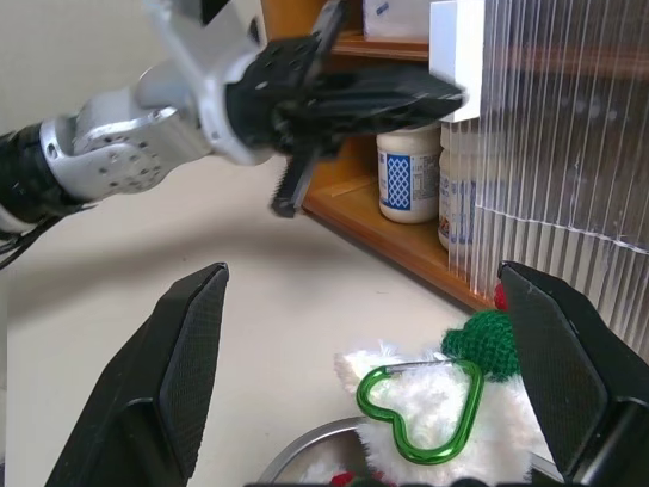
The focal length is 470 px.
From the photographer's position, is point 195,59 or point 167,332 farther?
point 195,59

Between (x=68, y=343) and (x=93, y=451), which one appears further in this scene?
(x=68, y=343)

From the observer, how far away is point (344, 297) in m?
0.36

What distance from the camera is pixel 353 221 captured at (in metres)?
0.41

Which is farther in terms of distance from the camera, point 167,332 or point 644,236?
point 644,236

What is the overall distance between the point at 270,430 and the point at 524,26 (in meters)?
0.24

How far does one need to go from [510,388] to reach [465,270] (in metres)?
0.16

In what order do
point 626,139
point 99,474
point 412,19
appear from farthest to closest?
point 412,19 → point 626,139 → point 99,474

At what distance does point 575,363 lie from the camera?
0.07 m

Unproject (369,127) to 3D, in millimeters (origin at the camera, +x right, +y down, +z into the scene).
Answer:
(22, -57, 230)

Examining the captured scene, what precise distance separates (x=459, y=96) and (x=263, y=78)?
94 mm

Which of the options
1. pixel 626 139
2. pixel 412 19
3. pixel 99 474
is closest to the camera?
pixel 99 474

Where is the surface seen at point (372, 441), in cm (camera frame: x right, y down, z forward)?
(1.7, 6.9, 16.3)

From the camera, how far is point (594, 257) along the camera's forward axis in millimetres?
228

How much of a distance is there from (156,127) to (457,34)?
0.556 feet

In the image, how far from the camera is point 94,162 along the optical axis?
28.9cm

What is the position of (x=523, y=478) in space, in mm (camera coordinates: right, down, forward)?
(67, 79, 155)

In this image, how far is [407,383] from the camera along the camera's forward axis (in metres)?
0.16

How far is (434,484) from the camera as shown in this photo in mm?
142

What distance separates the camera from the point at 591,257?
22.9 centimetres

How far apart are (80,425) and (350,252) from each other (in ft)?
1.17

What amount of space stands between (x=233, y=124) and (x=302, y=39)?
0.06 metres

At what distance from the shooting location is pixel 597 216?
0.720ft
